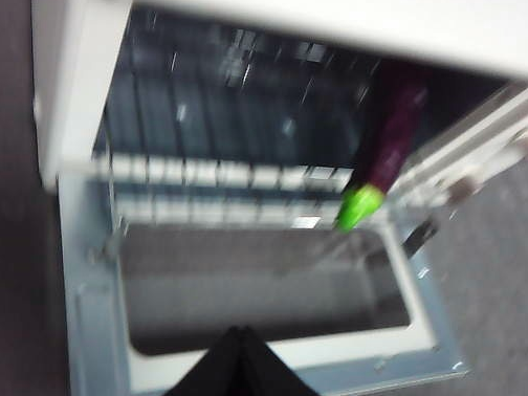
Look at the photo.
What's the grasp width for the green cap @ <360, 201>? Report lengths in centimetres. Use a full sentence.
In reality, the green cap @ <360, 201> is 2.2 cm wide.

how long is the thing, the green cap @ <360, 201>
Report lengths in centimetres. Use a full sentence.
The longest measurement of the green cap @ <360, 201> is around 3.4 cm.

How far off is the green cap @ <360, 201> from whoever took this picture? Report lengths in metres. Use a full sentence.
The depth of the green cap @ <360, 201> is 0.321 m.

